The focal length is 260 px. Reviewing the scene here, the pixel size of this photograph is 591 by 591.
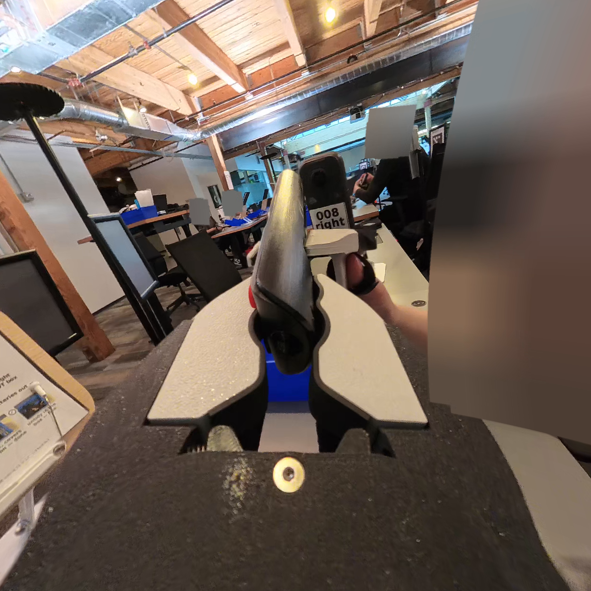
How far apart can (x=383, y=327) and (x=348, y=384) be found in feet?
0.10

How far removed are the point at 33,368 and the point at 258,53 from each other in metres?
6.28

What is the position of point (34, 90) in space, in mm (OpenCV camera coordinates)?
(-1382, -1087, 1349)

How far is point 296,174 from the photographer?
166mm

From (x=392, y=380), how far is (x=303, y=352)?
0.123 ft

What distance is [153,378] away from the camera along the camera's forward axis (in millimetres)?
71

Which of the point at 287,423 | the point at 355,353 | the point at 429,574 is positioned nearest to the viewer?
the point at 429,574

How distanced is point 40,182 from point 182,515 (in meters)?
6.12

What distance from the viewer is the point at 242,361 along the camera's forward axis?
0.255 feet

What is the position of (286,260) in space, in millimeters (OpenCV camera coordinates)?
(-3, -14, 104)

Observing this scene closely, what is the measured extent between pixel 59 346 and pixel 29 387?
0.61 meters

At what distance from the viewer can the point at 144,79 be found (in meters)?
4.19

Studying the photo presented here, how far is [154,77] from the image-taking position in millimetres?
4435

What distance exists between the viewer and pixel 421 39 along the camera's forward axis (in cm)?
434.8

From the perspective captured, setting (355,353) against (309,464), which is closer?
(309,464)

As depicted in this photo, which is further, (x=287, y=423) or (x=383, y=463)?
(x=287, y=423)

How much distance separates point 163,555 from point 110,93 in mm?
6364

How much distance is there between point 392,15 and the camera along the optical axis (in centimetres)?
450.1

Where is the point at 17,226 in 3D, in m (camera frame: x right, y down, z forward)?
(-2.393, -0.592, 2.196)

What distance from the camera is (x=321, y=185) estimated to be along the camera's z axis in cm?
26.4

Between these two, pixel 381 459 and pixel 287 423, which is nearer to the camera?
pixel 381 459

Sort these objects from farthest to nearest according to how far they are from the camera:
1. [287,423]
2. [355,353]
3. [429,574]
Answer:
[287,423] → [355,353] → [429,574]

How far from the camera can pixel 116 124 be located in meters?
3.88
